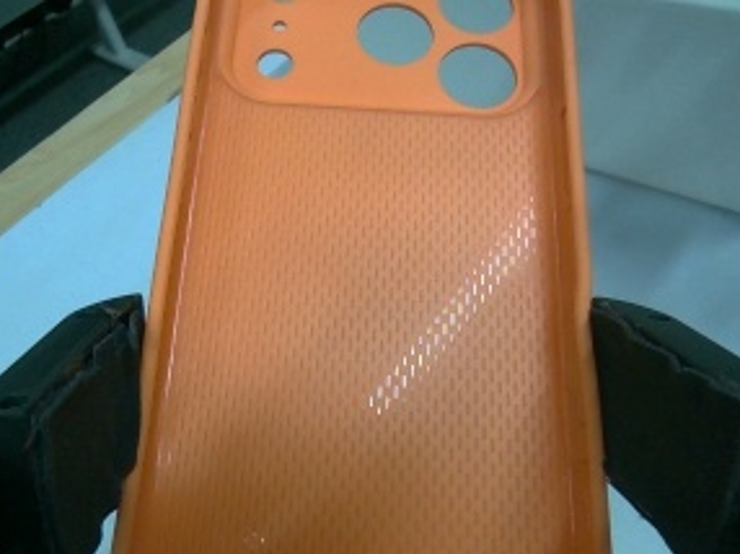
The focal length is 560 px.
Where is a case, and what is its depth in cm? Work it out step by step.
Pixel: (363, 322)
Opposite edges: (151, 310), (588, 310)
Size in pixels = 588 − 151 = 437 px
Actual size ≈ 6.9 cm
Depth = focal length × actual size ÷ size in pixels = 560 × 6.9 ÷ 437 = 8.8 cm
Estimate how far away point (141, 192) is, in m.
0.354
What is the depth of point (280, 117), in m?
0.104
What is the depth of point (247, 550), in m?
0.085
